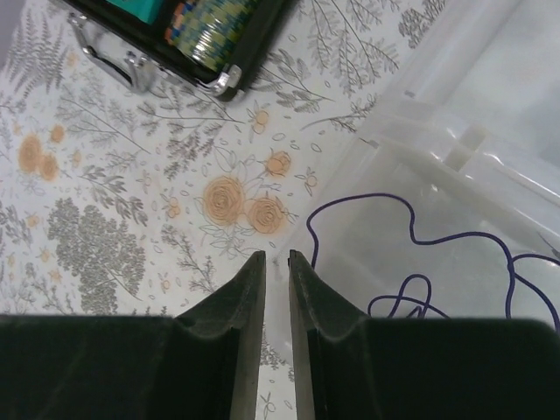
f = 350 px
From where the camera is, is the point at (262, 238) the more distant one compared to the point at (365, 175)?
yes
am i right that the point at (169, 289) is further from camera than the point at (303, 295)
yes
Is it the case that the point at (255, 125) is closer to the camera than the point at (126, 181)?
yes
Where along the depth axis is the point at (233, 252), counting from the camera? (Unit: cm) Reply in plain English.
Depth: 27.0cm.
